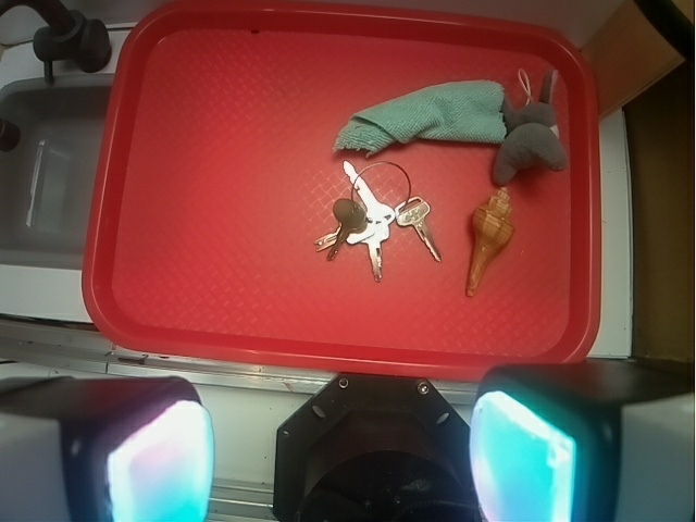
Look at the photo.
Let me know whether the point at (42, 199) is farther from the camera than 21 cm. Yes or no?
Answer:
yes
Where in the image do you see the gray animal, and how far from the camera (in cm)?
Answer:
(527, 141), 27.0 cm
